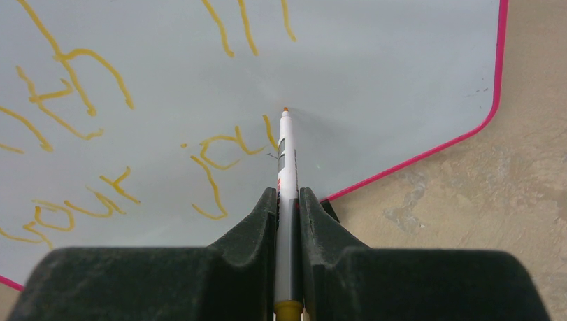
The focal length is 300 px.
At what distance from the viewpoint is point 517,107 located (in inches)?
10.98

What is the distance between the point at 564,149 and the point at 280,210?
294mm

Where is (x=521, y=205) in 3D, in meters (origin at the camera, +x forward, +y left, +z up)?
(0.259, -0.210, -0.040)

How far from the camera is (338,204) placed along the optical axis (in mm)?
288

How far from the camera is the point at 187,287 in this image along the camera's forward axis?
33 millimetres

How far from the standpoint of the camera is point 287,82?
0.648ft

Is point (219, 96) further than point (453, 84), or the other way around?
point (453, 84)

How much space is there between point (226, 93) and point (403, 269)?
0.579 ft

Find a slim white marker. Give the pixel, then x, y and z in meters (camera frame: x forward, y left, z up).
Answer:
[286, 154], at (0.159, -0.002, 0.003)

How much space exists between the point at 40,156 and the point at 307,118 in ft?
0.56

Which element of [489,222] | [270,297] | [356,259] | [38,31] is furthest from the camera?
[489,222]

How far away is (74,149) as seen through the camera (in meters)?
0.19

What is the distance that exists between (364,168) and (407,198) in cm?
5.9

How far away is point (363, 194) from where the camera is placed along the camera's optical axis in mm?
285

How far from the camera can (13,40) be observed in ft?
0.51

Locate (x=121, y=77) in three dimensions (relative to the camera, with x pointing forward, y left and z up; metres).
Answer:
(0.175, 0.092, 0.047)

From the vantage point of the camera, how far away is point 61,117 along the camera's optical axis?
180 millimetres

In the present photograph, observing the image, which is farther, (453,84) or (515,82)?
(515,82)
